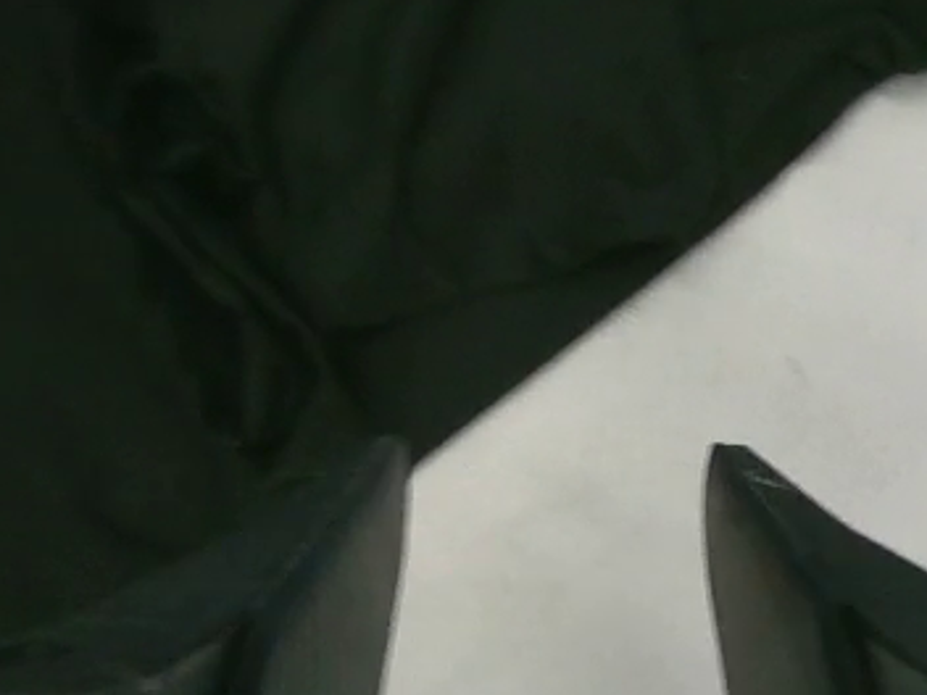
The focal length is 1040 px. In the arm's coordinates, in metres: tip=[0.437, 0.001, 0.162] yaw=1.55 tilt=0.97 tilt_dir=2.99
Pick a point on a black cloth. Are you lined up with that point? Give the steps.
Black cloth: pixel (230, 80)
Where the gripper would land if lowered straight down: (461, 449)
Error right in the picture ≈ -0.068 m
Error up in the picture ≈ 0.105 m
Picture right, in the arm's axes = (cos(yaw), sin(yaw)) = (cos(1.55), sin(1.55)) = (0.021, 1.000)
Picture up, in the arm's axes = (-sin(yaw), cos(yaw)) = (-1.000, 0.021)
Move = error right × picture right + error up × picture up = -0.068 × (0.021, 1.000) + 0.105 × (-1.000, 0.021) = (-0.106, -0.066) m
Target = tip + move = (0.437, 0.001) + (-0.106, -0.066) = (0.331, -0.065) m
Length of the move = √((-0.106)² + (-0.066)²) = 0.125 m
Lined up (within 0.02 m)? 0.125 ≥ 0.02, so no
